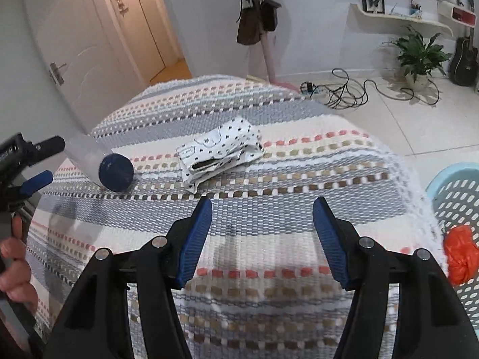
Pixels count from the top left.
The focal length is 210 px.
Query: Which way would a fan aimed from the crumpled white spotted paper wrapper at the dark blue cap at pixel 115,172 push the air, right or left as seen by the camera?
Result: Left
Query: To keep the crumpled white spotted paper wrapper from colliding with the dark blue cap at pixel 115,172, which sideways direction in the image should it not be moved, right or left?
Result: Left
